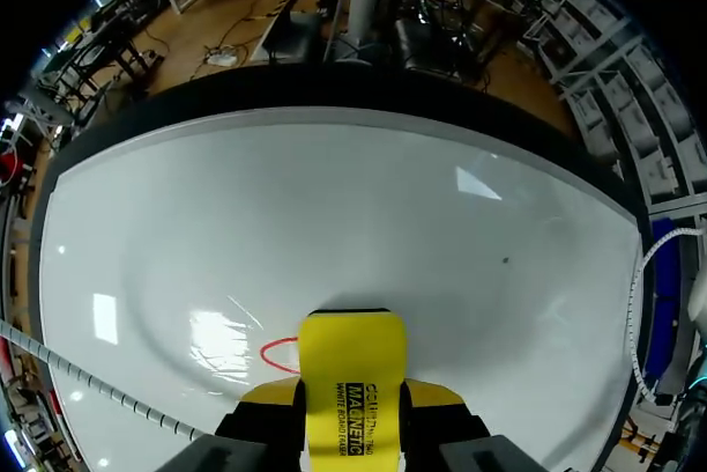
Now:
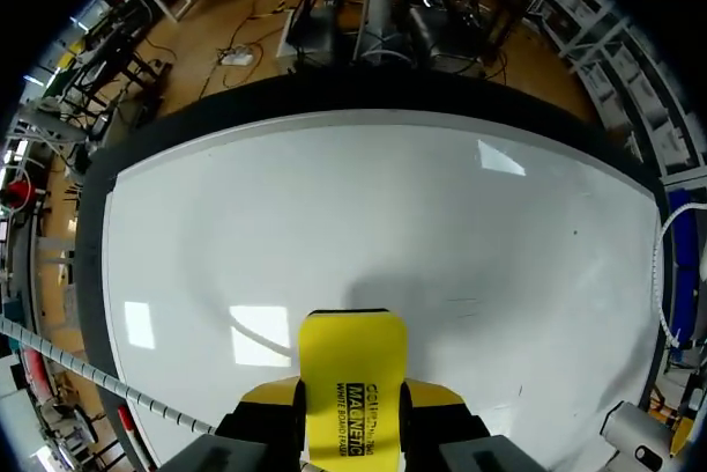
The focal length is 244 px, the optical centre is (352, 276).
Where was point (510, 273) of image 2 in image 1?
hidden
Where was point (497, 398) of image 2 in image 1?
hidden
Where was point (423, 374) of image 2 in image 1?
hidden
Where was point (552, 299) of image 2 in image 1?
[451, 353]
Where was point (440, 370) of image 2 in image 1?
hidden
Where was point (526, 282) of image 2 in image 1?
hidden
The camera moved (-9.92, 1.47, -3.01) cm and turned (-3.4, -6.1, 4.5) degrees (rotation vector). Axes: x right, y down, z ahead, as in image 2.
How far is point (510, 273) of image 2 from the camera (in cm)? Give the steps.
Same point in image 1: hidden, so can't triangulate
Depth ≈ 16.4 cm
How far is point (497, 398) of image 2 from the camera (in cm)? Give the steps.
Same point in image 1: hidden, so can't triangulate
Depth ≈ 16.8 cm
